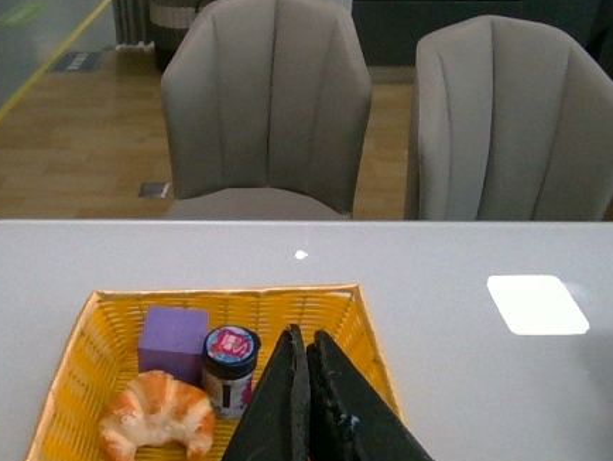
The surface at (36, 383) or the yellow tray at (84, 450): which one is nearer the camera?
That would be the yellow tray at (84, 450).
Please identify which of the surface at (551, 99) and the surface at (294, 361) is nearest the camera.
That's the surface at (294, 361).
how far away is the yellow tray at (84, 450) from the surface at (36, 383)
~0.123 meters
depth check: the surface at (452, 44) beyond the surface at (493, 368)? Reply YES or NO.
YES.
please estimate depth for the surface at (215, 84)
Roughly 1.109 meters.
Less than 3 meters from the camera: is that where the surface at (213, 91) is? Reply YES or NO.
YES.
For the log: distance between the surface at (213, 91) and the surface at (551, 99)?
Estimated: 0.623 meters.
